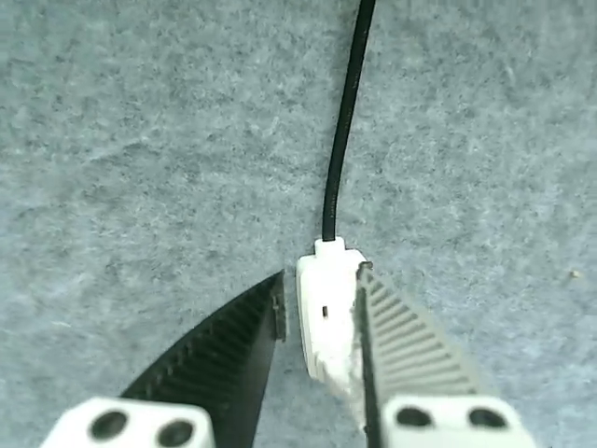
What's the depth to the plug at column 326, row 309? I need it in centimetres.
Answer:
15.3 cm
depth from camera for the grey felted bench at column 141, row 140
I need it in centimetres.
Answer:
15.5 cm
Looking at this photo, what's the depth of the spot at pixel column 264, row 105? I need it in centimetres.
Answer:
15.5 cm
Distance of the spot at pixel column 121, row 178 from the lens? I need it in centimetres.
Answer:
15.9 cm
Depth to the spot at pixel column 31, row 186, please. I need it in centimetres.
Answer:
15.7 cm
